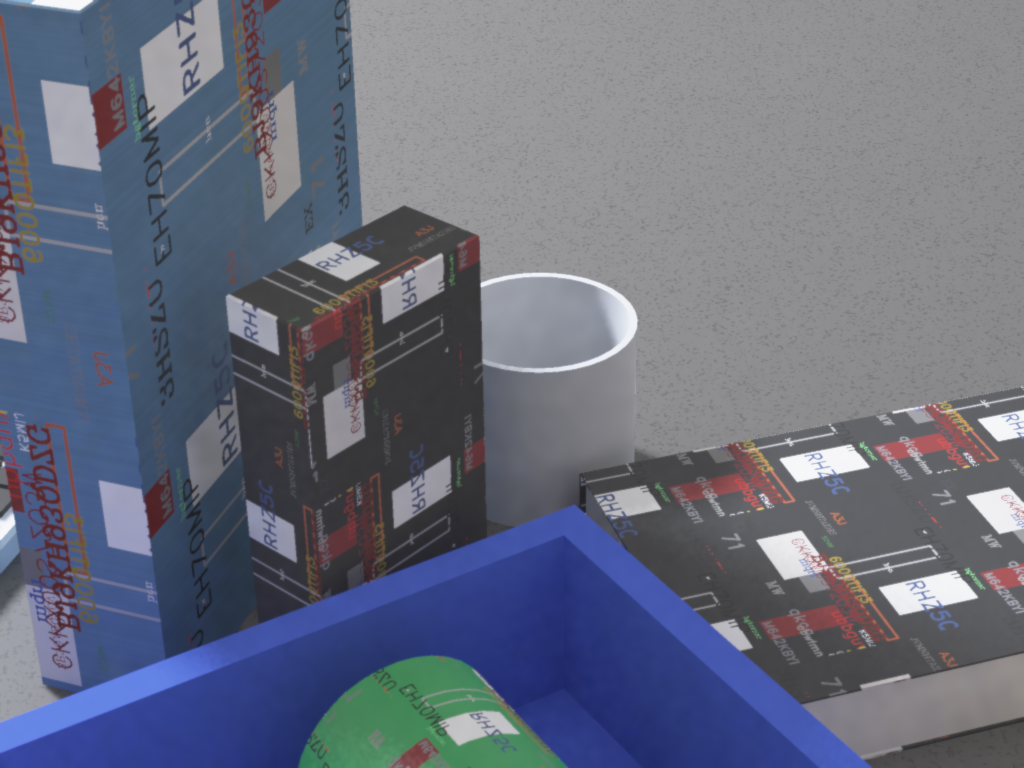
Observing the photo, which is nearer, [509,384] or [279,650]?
[279,650]

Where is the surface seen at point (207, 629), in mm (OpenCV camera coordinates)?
(-117, 94, 799)

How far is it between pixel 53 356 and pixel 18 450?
0.048 metres

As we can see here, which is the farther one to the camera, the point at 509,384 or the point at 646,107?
the point at 646,107

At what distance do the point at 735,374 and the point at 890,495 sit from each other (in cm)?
16.1

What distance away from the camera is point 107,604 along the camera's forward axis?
0.764 m

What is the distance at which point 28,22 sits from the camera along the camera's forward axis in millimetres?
642

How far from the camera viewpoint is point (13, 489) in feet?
2.463

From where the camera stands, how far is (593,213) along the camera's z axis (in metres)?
1.127

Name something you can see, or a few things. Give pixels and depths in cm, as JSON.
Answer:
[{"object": "box", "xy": [361, 408], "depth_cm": 71.7}]

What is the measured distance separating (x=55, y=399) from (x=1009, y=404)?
0.411 metres

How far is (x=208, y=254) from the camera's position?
0.744 m

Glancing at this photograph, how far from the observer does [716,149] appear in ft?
3.910

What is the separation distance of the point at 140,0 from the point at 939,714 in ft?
1.246

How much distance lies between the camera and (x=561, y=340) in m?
0.924

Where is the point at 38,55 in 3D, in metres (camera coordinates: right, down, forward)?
(-0.147, -0.102, 0.648)

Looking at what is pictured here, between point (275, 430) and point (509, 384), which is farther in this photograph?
point (509, 384)

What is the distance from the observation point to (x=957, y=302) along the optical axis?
1040 millimetres
